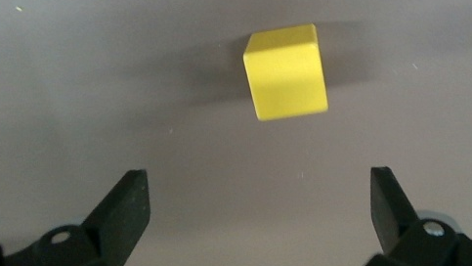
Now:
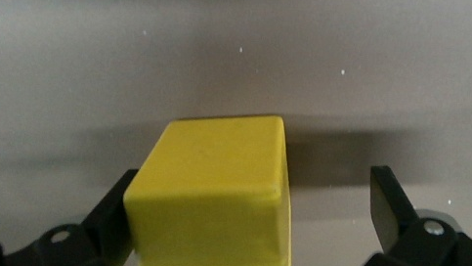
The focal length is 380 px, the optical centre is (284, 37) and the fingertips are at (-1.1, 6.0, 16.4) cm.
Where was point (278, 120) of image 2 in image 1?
[311, 26]
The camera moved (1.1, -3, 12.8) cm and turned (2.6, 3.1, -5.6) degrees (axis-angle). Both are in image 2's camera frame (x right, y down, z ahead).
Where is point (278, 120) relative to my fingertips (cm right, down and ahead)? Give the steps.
Match in image 1: (311, 26)
Lens distortion: small
Corrected for the turn = (311, 26) rotated by (-2.6, -3.1, 5.6) degrees = (291, 45)
Shift in y = 45 - 120 = -75 px
Pixels from centre = 45 - 37 = 8 px
Depth = (focal length × move down - pixels from centre × move ahead) / shift = (380 × (-3) - 8 × 12.8) / (-75) = (-1140 - 102.4) / (-75) = -1242.4 / (-75) = 16.6 cm
Right of the camera = (x - centre x) × depth / focal length = (278 - 284) × 16.6 / 380 = -0.3 cm
Down from the camera = (y - centre y) × depth / focal length = (120 - 37) × 16.6 / 380 = 3.6 cm
Offset = (right, down, depth) - fingertips = (-0.3, 3.6, 16.6) - (-1.1, 6.0, 16.4) = (0.8, -2.4, 0.2) cm
Is that point where the fingertips would close? no
